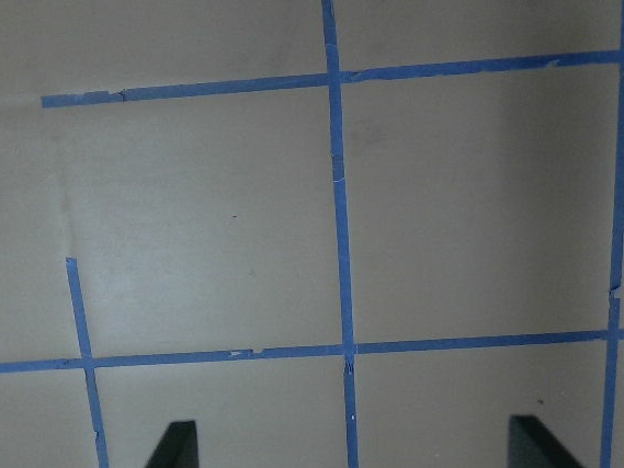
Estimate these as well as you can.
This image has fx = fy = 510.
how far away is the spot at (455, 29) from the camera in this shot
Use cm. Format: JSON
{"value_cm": 41.9}
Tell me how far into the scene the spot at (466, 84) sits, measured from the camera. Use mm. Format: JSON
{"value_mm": 427}
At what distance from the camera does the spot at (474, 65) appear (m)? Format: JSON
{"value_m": 0.424}
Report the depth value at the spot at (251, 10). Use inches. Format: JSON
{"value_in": 16.5}
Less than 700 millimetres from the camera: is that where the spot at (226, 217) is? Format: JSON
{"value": true}
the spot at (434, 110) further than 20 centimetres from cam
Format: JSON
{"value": true}
